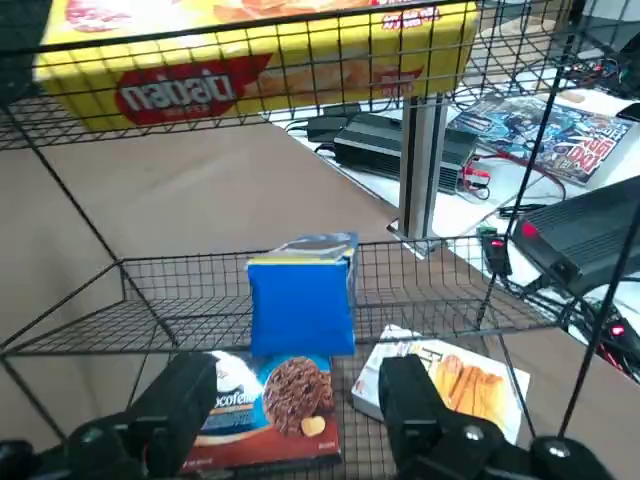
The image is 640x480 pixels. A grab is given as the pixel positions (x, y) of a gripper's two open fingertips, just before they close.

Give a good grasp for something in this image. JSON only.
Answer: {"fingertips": [[436, 329], [436, 359]]}

